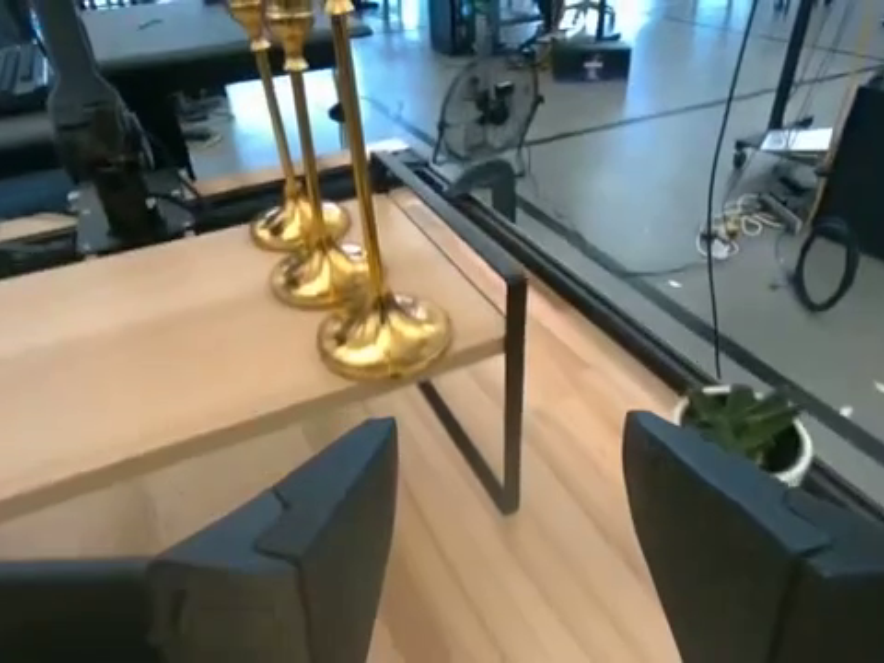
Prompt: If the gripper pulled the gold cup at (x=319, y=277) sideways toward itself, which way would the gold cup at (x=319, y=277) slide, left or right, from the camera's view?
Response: Right

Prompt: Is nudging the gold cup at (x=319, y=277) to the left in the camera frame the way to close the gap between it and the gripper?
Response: No

